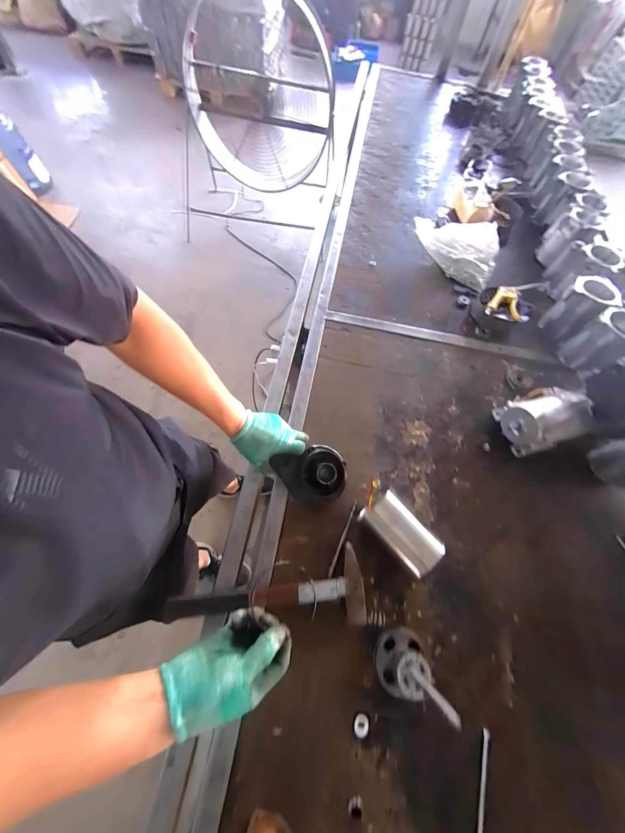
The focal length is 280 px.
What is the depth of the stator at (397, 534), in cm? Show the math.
Endpoints: (369, 501), (434, 567)
Physical span: about 17.7 cm
Apparent span = sqrt((434 - 369)^2 + (567 - 501)^2) = 93 px
Depth = focal length * physical span / apparent span = 280 * 17.7 / 93 = 53.3 cm
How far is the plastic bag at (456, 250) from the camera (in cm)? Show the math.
Endpoints: (415, 234), (498, 234)
Physical span: about 25.6 cm
Apparent span = 498 - 415 = 83 px
Depth = focal length * physical span / apparent span = 280 * 25.6 / 83 = 86.4 cm
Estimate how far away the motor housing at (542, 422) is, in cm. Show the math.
Endpoints: (502, 434), (590, 401)
Physical span: about 21.4 cm
Apparent span = sqrt((590 - 502)^2 + (434 - 401)^2) = 94 px
Depth = focal length * physical span / apparent span = 280 * 21.4 / 94 = 63.7 cm
